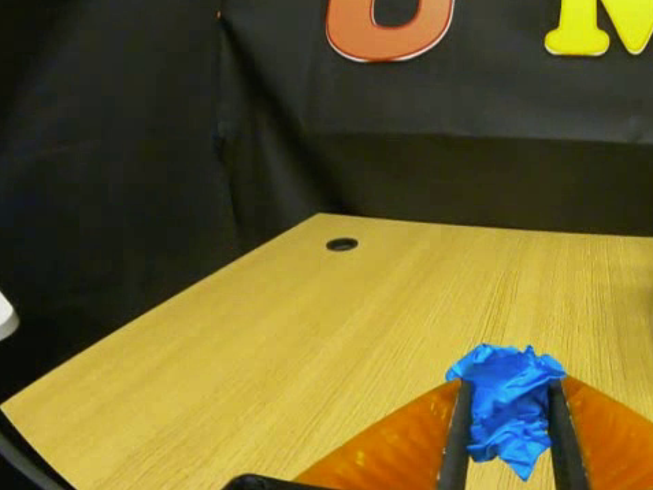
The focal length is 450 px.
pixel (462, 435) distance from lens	0.107 meters
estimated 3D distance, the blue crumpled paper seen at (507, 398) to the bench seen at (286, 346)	0.337 meters
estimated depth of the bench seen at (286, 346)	0.443 meters
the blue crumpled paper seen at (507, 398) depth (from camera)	0.128 meters
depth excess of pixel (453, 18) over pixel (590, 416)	0.529 meters
